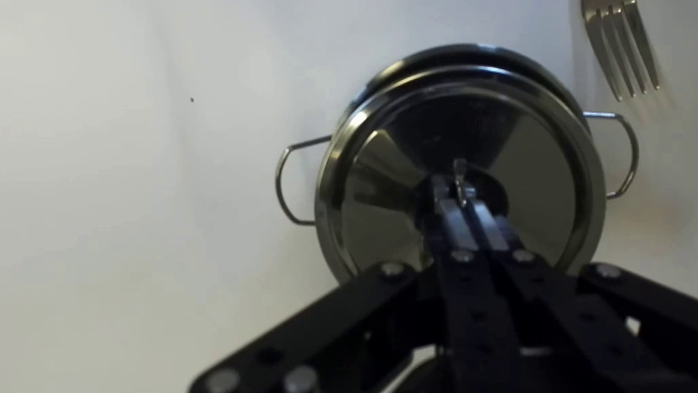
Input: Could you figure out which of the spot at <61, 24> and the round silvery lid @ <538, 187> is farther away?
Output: the spot at <61, 24>
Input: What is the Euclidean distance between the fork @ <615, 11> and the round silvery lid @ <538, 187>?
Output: 10.0cm
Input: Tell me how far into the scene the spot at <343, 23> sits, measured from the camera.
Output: 22.5cm
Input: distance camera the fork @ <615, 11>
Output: 21.5cm
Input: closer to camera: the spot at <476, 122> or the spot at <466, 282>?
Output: the spot at <466, 282>
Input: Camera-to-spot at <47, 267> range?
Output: 26.9cm
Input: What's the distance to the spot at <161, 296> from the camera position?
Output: 27.1cm
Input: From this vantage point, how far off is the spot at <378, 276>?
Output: 11.9cm
